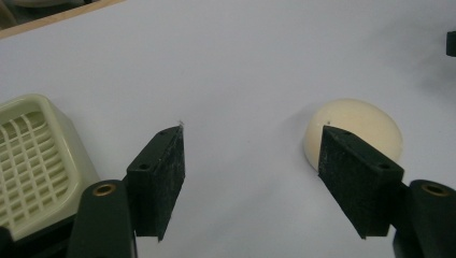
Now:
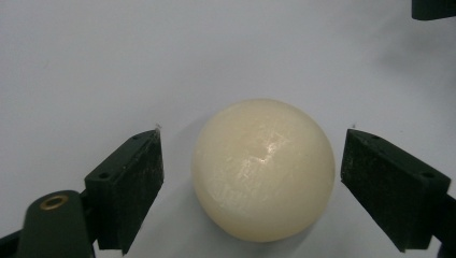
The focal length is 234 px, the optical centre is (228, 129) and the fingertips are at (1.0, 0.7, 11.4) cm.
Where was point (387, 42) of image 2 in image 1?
[426, 72]
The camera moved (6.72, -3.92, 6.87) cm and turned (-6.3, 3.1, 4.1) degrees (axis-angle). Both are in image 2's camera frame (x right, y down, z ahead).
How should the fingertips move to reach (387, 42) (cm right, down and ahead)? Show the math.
Match in image 1: (426, 72)
Lens distortion: small
Corrected for the turn = (426, 72) rotated by (6.3, -3.1, -4.1) degrees = (406, 33)
Parallax in x = 406 - 387 = 19 px
Pixels from centre = 406 - 228 = 178 px
Depth = (focal length * move right - pixels from centre * move ahead) / parallax = (234 * 6.72 - 178 * 6.87) / 19 = (1572.48 - 1222.86) / 19 = 349.62 / 19 = 18.4 cm
Right of the camera ≈ 12.7 cm
Down from the camera ≈ -6.9 cm
Offset = (right, down, depth) - fingertips = (12.7, -6.9, 18.4) - (1.0, 0.7, 11.4) = (11.7, -7.6, 7.0) cm
Between the fingers? no
